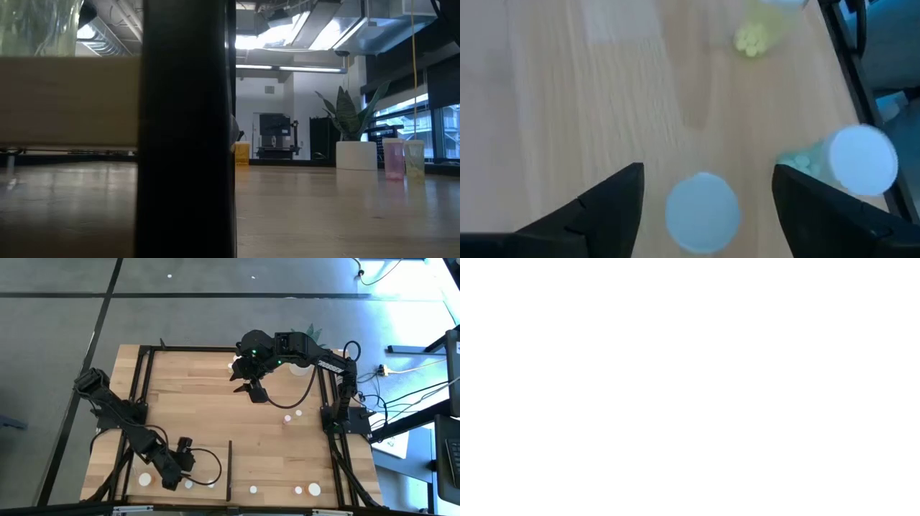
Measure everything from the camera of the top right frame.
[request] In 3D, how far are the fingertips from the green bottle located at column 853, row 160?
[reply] 5.3 centimetres from the fingertips.
